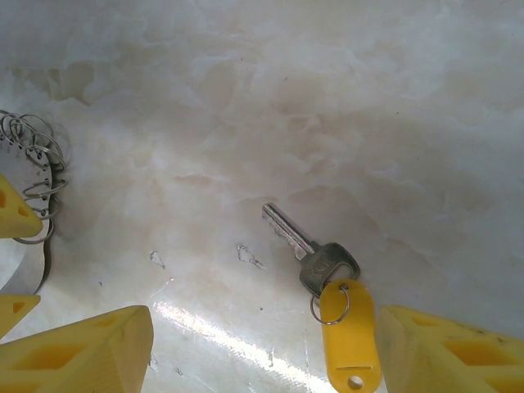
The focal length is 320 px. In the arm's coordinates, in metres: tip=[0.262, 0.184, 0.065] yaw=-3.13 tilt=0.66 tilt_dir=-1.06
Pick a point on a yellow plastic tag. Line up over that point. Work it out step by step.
Yellow plastic tag: pixel (347, 336)
Where the gripper would land: (305, 292)
Offset right in the picture ~ 0.018 m
Offset up in the picture ~ -0.017 m
Picture right, in the arm's axes = (cos(yaw), sin(yaw)) = (cos(-3.13), sin(-3.13)) = (-1.000, -0.012)
Picture up, in the arm's axes = (-sin(yaw), cos(yaw)) = (0.012, -1.000)
Move = offset right * picture right + offset up * picture up = 0.018 * (-1.000, -0.012) + (-0.017) * (0.012, -1.000) = (-0.018, 0.017) m
New position = tip + move = (0.262, 0.184) + (-0.018, 0.017) = (0.244, 0.201) m
Length of the move = sqrt((-0.018)**2 + 0.017**2) = 0.025 m
Already lined up (within 0.02 m)? 0.025 >= 0.02, so no
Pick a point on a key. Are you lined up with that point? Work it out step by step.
Key: pixel (314, 256)
Where the gripper would land: (305, 292)
Offset right in the picture ~ 0.004 m
Offset up in the picture ~ 0.015 m
Picture right, in the arm's axes = (cos(yaw), sin(yaw)) = (cos(-3.13), sin(-3.13)) = (-1.000, -0.012)
Picture up, in the arm's axes = (-sin(yaw), cos(yaw)) = (0.012, -1.000)
Move = offset right * picture right + offset up * picture up = 0.004 * (-1.000, -0.012) + 0.015 * (0.012, -1.000) = (-0.004, -0.015) m
New position = tip + move = (0.262, 0.184) + (-0.004, -0.015) = (0.258, 0.169) m
Length of the move = sqrt((-0.004)**2 + (-0.015)**2) = 0.016 m
Lined up (within 0.02 m)? 0.016 < 0.02, so yes
